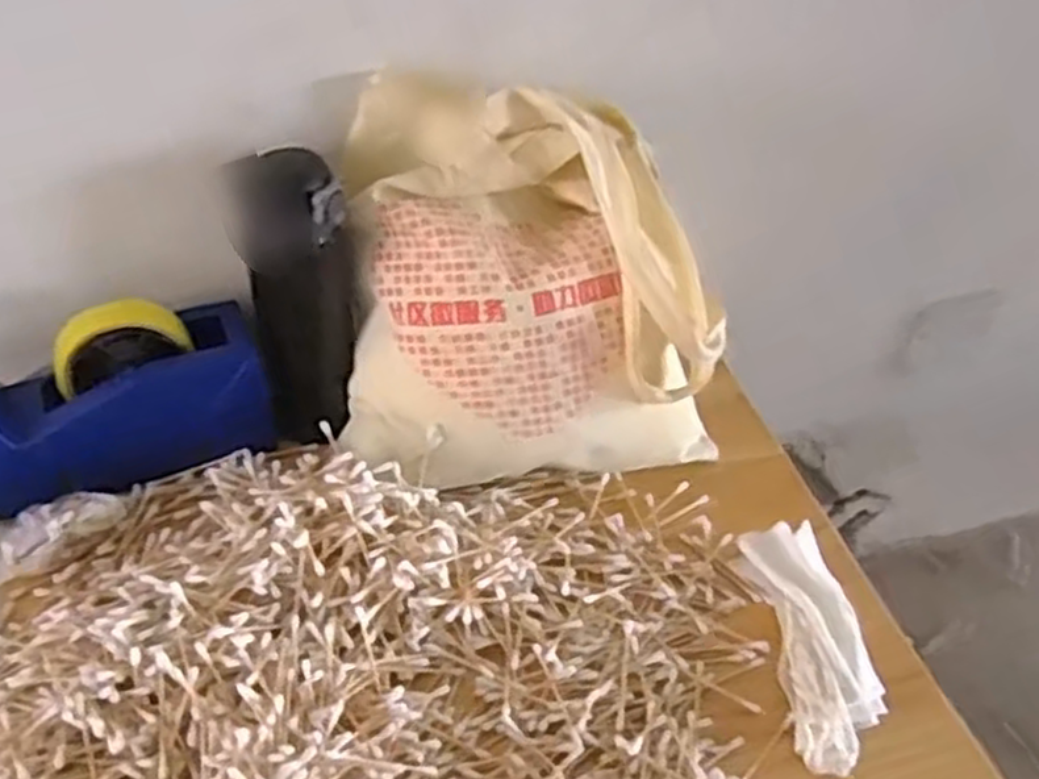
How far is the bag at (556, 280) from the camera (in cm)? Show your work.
Edges: (447, 76), (447, 488)
Real size ≈ 28.0 cm
Size in pixels = 488 - 76 = 412 px
Focal length ≈ 970 px
Distance from the camera = focal length · real size / size in pixels = 970 · 28.0 / 412 = 65.9 cm
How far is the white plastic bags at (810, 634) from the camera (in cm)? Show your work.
Edges: (779, 522), (852, 773)
Real size ≈ 16.9 cm
Size in pixels = √((852 - 779)² + (773 - 522)²) = 261 px
Distance from the camera = focal length · real size / size in pixels = 970 · 16.9 / 261 = 62.8 cm
